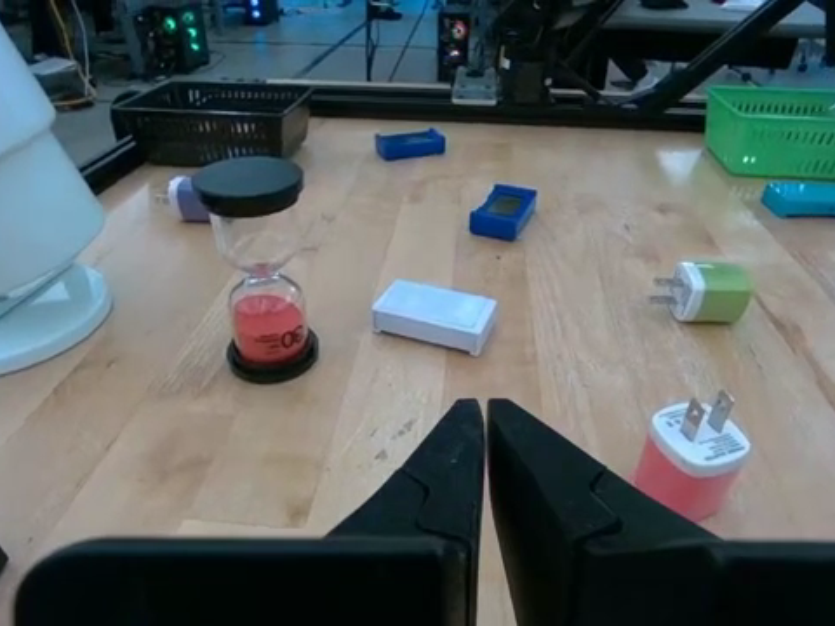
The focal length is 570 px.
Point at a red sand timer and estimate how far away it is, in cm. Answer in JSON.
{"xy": [251, 185], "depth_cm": 22.8}
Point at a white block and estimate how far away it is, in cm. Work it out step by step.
Position in the image: (440, 315)
Opposite edges: (378, 301), (491, 329)
Size in the image = sqrt((491 - 378)^2 + (329 - 301)^2) = 116 px
Real size ≈ 6.3 cm
Depth = focal length * real size / size in the image = 570 * 6.3 / 116 = 31.0 cm
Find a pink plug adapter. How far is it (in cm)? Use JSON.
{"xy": [694, 449], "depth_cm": 19.7}
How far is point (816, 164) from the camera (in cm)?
49.2
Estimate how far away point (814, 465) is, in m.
0.236
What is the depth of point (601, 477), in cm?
7.2
